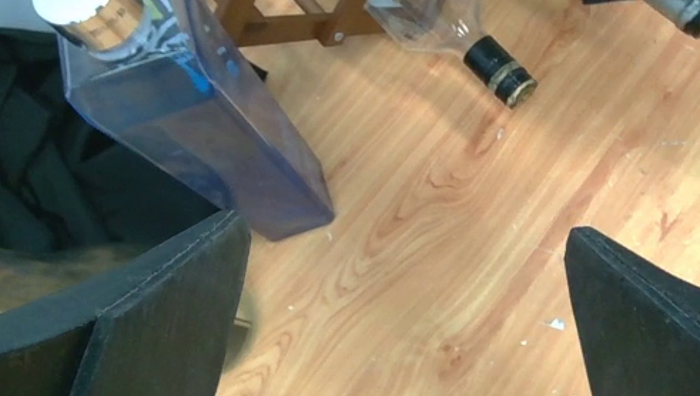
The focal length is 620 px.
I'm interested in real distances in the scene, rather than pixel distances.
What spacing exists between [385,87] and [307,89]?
7.1 cm

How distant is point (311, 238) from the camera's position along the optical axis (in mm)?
518

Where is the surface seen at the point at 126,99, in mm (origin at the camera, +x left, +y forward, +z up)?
(96, 272, 43)

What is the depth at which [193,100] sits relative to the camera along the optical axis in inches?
11.22

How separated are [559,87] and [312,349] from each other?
0.976 feet

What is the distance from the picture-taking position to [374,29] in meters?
0.502

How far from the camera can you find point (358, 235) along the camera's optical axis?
51.1 centimetres

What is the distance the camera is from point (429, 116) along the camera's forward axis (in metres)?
0.526

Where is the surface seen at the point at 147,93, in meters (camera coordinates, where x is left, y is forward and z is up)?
(0.087, 0.273, 0.046)

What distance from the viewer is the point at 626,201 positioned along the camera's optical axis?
474 millimetres

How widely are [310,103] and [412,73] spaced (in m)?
0.095

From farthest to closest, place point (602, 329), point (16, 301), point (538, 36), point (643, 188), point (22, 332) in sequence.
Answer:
point (538, 36) > point (643, 188) > point (16, 301) > point (602, 329) > point (22, 332)

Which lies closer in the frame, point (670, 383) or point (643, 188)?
point (670, 383)

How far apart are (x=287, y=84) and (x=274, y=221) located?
0.150 meters

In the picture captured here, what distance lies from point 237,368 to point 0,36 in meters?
0.308

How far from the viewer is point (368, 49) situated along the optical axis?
1.821 ft

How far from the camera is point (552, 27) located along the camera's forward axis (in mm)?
526

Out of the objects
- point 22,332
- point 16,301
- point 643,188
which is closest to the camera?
point 22,332

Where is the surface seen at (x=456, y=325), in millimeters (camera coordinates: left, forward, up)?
(-83, 477, -98)

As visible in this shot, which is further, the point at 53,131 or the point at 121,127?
the point at 53,131

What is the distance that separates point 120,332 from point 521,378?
414mm

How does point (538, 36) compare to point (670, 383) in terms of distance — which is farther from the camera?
point (538, 36)

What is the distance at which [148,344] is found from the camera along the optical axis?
0.334 ft
